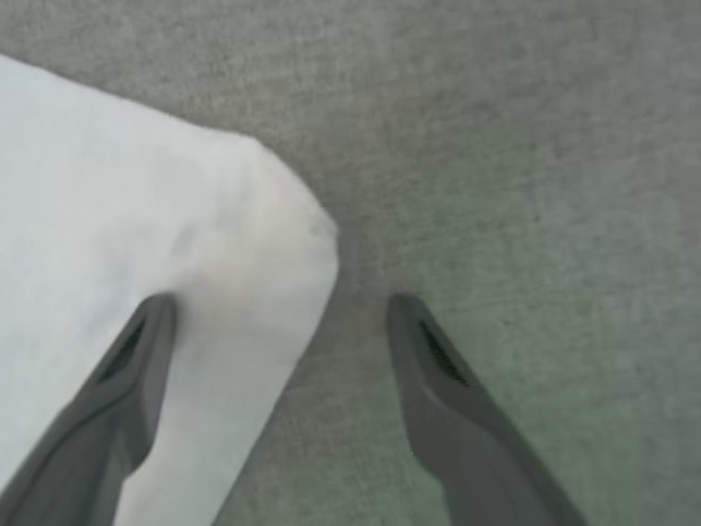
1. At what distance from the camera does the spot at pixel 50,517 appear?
58 millimetres
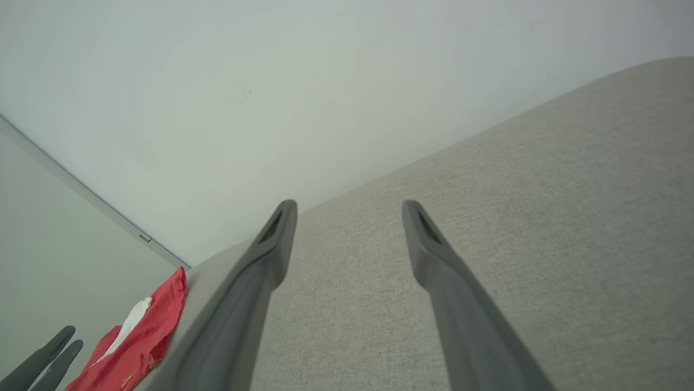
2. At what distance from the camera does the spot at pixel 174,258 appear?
948 millimetres
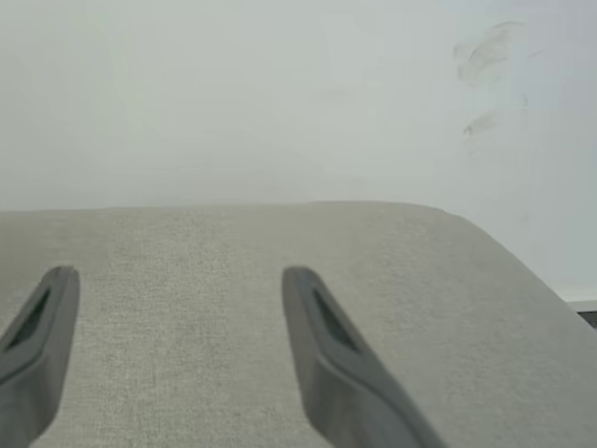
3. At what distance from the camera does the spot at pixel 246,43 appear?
591 millimetres
